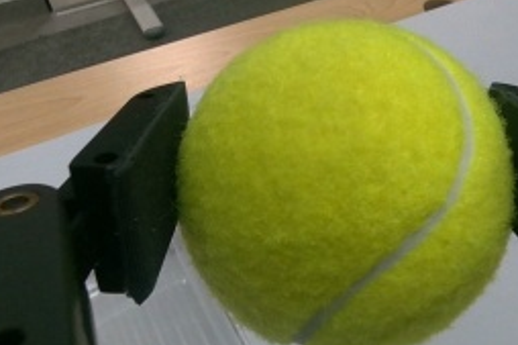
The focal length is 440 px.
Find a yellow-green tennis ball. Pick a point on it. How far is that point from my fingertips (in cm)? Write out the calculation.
Where the fingertips would meet: at (327, 132), depth ≈ 10.8 cm
Yellow-green tennis ball: at (345, 166), depth ≈ 7.7 cm
Ahead = object depth − fingertip depth = 7.7 − 10.8 = -3.1 cm
Right of the fingertips ≈ 0.2 cm
Down from the fingertips ≈ 0.7 cm
Straight-line distance = √(ahead² + right² + down²) = √((-3.1)² + 0.2² + 0.7²) = 3.2 cm
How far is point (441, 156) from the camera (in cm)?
8.0
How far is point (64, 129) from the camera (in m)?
0.373
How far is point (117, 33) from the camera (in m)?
1.577
